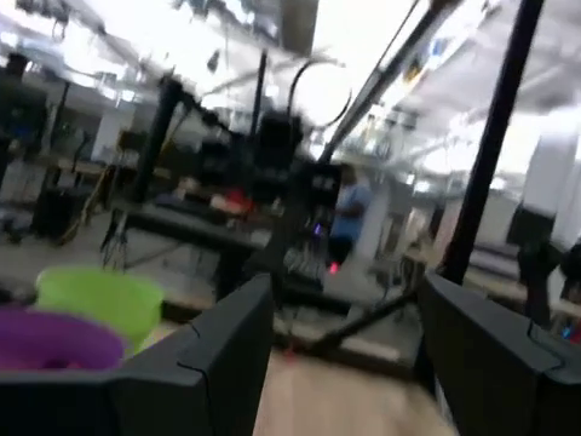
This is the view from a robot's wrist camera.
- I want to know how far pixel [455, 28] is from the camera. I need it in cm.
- 346.8 centimetres or so.
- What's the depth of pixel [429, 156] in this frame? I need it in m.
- Somewhere near 4.896 metres.
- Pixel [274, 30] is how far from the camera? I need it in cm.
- Approximately 428.9 centimetres.
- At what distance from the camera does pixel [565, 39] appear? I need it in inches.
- 131.1 inches.
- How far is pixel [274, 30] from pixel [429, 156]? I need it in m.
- About 2.390 metres.
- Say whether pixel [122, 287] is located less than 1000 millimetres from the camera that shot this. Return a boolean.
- True
